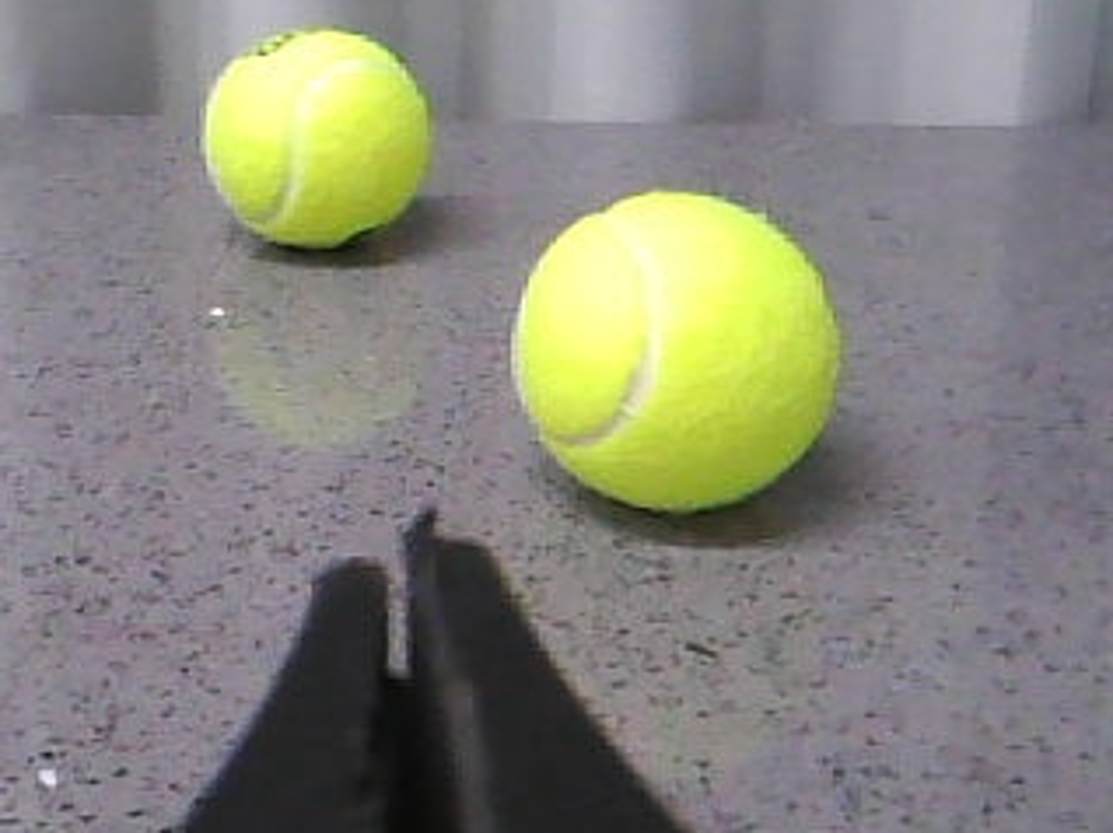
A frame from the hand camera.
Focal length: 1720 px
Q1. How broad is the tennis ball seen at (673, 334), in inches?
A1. around 2.6 inches

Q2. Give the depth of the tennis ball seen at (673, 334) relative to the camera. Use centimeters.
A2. around 33.6 centimeters

